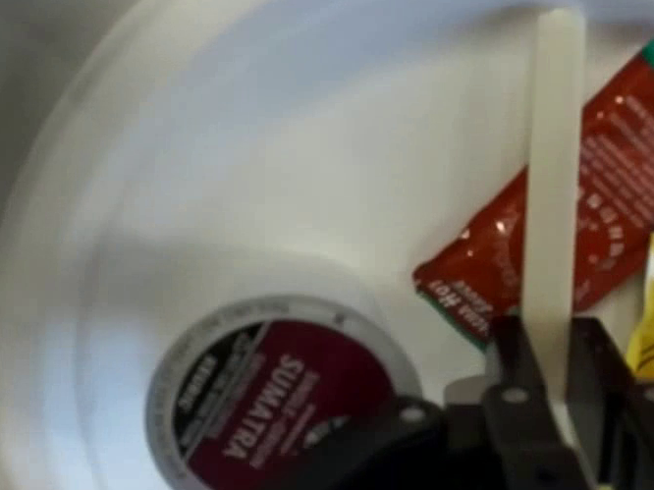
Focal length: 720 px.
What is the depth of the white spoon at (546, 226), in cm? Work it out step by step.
True span ≈ 1.1 cm
Edges: (524, 226), (575, 227)
Apparent span = √((575 − 524)² + (227 − 226)²) = 51 px
Depth = focal length × true span ÷ apparent span = 720 × 1.1 ÷ 51 = 15.5 cm
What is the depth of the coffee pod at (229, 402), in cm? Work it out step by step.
True span ≈ 4.7 cm
Edges: (149, 449), (369, 321)
Apparent span = √((369 − 149)² + (449 − 321)²) = 255 px
Depth = focal length × true span ÷ apparent span = 720 × 4.7 ÷ 255 = 13.3 cm
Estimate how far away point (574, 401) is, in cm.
15.7
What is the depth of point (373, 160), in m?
0.161
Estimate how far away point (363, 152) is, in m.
0.160
